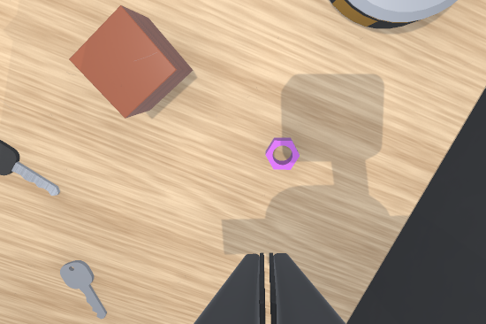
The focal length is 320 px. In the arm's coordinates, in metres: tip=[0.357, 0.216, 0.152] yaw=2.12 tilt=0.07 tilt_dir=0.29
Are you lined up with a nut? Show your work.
Nut: pixel (284, 163)
Going straight down, the gripper lands at: (267, 169)
Error right in the picture ≈ 0.012 m
Error up in the picture ≈ 0.006 m
Picture right, in the arm's axes = (cos(yaw), sin(yaw)) = (cos(2.12), sin(2.12)) = (-0.522, 0.853)
Picture up, in the arm's axes = (-sin(yaw), cos(yaw)) = (-0.853, -0.522)
Move = error right * picture right + error up * picture up = 0.012 * (-0.522, 0.853) + 0.006 * (-0.853, -0.522) = (-0.011, 0.007) m
New position = tip + move = (0.357, 0.216) + (-0.011, 0.007) = (0.346, 0.223) m
Distance to move = sqrt((-0.011)^2 + 0.007^2) = 0.013 m
Lined up (within 0.02 m)? 0.013 < 0.02, so yes
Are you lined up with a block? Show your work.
Block: pixel (131, 62)
Going straight down, the gripper lands at: (267, 169)
Error right in the picture ≈ -0.068 m
Error up in the picture ≈ 0.070 m
Picture right, in the arm's axes = (cos(yaw), sin(yaw)) = (cos(2.12), sin(2.12)) = (-0.522, 0.853)
Picture up, in the arm's axes = (-sin(yaw), cos(yaw)) = (-0.853, -0.522)
Move = error right * picture right + error up * picture up = -0.068 * (-0.522, 0.853) + 0.070 * (-0.853, -0.522) = (-0.024, -0.095) m
New position = tip + move = (0.357, 0.216) + (-0.024, -0.095) = (0.333, 0.121) m
Distance to move = sqrt((-0.024)^2 + (-0.095)^2) = 0.098 m
Lined up (within 0.02 m)? 0.098 >= 0.02, so no
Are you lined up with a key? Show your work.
Key: pixel (82, 282)
Going straight down, the gripper lands at: (267, 169)
Error right in the picture ≈ -0.143 m
Error up in the picture ≈ -0.087 m
Picture right, in the arm's axes = (cos(yaw), sin(yaw)) = (cos(2.12), sin(2.12)) = (-0.522, 0.853)
Picture up, in the arm's axes = (-sin(yaw), cos(yaw)) = (-0.853, -0.522)
Move = error right * picture right + error up * picture up = -0.143 * (-0.522, 0.853) + (-0.087) * (-0.853, -0.522) = (0.149, -0.077) m
New position = tip + move = (0.357, 0.216) + (0.149, -0.077) = (0.506, 0.139) m
Distance to move = sqrt(0.149^2 + (-0.077)^2) = 0.168 m
Lined up (within 0.02 m)? 0.168 >= 0.02, so no
